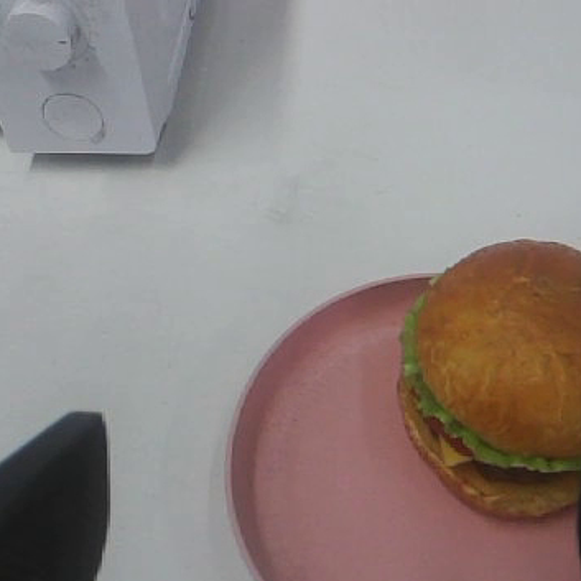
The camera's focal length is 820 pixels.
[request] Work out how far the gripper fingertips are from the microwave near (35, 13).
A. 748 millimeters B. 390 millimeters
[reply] B.
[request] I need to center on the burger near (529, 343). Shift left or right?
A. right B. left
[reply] A.
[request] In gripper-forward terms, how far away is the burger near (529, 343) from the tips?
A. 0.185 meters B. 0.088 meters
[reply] A.
